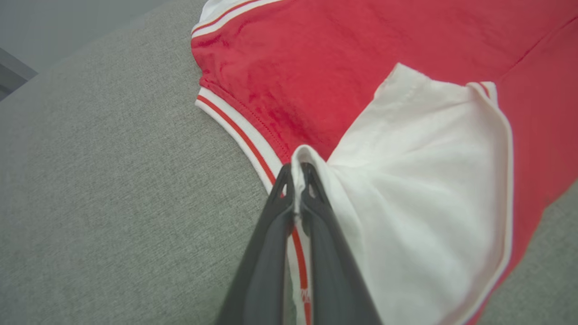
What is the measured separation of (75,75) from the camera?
215mm

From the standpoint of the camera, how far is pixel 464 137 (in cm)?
12.1

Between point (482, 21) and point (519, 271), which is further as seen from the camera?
point (482, 21)

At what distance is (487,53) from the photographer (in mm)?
149

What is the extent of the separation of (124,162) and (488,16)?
0.973ft

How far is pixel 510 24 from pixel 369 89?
129mm

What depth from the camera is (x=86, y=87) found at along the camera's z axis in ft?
0.657

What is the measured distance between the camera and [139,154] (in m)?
0.156

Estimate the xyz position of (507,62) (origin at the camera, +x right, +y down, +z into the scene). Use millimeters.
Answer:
(153, -65, 145)

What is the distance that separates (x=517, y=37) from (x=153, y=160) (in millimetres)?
280

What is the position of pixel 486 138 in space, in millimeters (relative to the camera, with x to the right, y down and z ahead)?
(112, -9, 119)

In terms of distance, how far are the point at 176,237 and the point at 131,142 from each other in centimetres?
8.4

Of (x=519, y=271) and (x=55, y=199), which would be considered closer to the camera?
(x=519, y=271)

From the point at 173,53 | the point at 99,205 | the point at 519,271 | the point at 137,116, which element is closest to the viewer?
the point at 519,271

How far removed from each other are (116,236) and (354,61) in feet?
0.653

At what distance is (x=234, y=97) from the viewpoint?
159 millimetres

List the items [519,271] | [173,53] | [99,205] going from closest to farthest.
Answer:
[519,271]
[99,205]
[173,53]

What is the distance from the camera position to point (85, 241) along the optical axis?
0.452ft

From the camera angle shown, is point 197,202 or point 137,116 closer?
point 197,202

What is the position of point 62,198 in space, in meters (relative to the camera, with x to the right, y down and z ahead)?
(-0.164, 0.032, 0.153)

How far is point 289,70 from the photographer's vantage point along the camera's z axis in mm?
161

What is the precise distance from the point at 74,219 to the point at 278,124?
15.5 cm

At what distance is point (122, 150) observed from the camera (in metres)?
0.160
